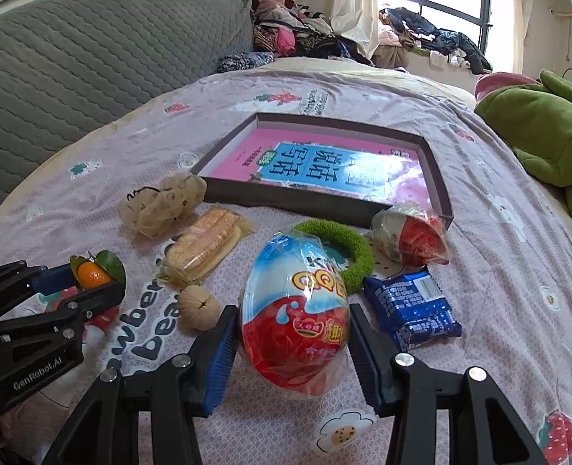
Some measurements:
Input: How far does the surface at (198, 262) lie from the point of view of this shot, in centimetres?
Output: Depth: 19.5 centimetres.
Input: Which is closer to the camera if you compare the surface at (197, 119) and the surface at (396, 388)?
Output: Closer: the surface at (396, 388)
Input: How far does the surface at (216, 333) lie from the point of view of this shot, in centimetres?
Output: Depth: 9.1 centimetres.
Input: What's the camera's distance to the surface at (329, 111), in centimetres?
Output: The depth is 51.2 centimetres.
Input: For the surface at (278, 287) and the surface at (213, 382), whose distance to the camera is larger?
Output: My answer is the surface at (278, 287).
